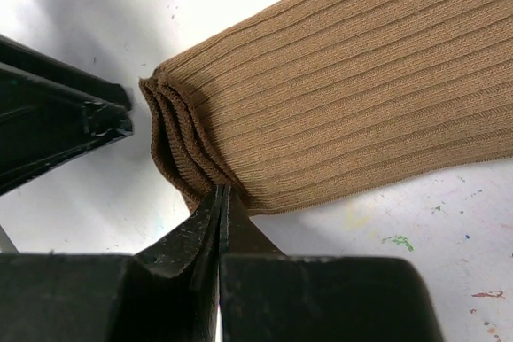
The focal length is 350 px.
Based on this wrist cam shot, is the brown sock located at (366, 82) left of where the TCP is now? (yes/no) no
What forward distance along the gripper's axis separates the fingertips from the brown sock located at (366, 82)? About 1.6 cm.
